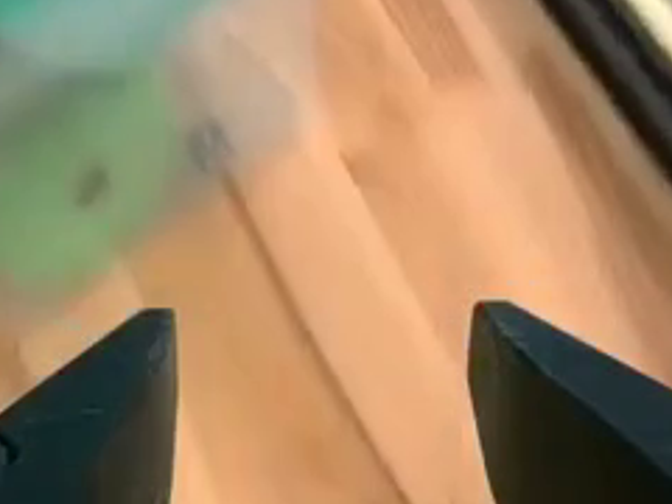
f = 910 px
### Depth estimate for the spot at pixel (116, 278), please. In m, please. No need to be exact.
Approx. 0.32m

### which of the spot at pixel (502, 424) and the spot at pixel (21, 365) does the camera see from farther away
The spot at pixel (21, 365)

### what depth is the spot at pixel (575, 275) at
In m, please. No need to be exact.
Approx. 0.32m

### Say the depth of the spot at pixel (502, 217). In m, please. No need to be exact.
Approx. 0.32m

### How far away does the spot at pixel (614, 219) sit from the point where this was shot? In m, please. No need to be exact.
Approx. 0.32m

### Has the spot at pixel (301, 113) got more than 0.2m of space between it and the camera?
Yep

